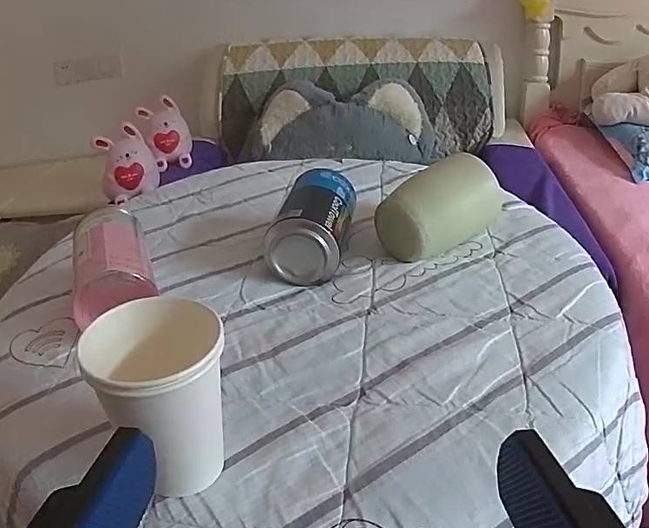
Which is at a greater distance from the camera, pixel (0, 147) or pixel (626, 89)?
pixel (0, 147)

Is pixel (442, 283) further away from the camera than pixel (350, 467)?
yes

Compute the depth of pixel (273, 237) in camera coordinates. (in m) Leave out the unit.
0.433

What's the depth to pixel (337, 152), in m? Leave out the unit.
1.127

